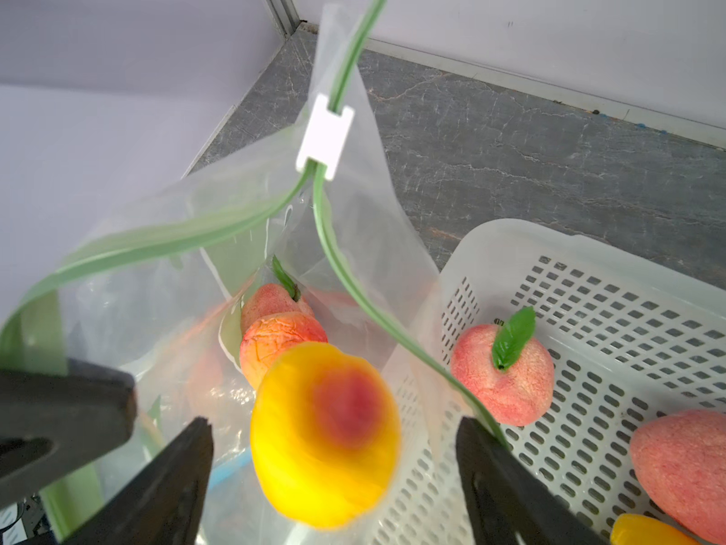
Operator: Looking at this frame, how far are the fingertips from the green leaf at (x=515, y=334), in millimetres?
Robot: Looks like 192 mm.
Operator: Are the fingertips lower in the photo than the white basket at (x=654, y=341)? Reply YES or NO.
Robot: YES.
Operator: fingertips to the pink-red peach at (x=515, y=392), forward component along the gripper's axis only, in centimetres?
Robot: 10 cm along the approach axis.
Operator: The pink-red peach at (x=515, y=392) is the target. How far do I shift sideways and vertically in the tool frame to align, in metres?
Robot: The gripper should go 0.13 m to the right and 0.08 m down.
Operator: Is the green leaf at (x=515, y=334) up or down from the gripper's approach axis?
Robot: In the tool frame, pointing straight at the green leaf at (x=515, y=334) requires the gripper to move down.
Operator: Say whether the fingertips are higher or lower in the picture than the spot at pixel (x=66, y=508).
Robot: In the picture, the fingertips appear higher than the spot at pixel (x=66, y=508).
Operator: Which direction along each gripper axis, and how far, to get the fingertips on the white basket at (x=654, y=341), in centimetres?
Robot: Using the gripper's own axes, the move from the fingertips to the white basket at (x=654, y=341) is 22 cm to the right, 5 cm down and 11 cm forward.
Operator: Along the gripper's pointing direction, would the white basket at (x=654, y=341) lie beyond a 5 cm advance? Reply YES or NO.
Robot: YES.
